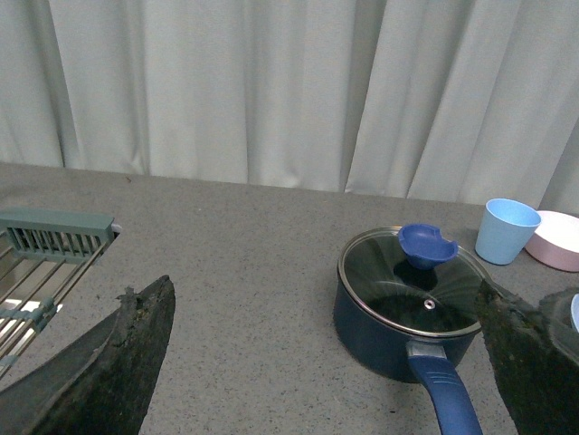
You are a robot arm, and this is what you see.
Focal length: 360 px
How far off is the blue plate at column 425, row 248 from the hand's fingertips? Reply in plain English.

Roughly 30.5 centimeters.

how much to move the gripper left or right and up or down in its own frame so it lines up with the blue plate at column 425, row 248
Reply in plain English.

You'd move 13.3 centimeters right and 14.4 centimeters down.

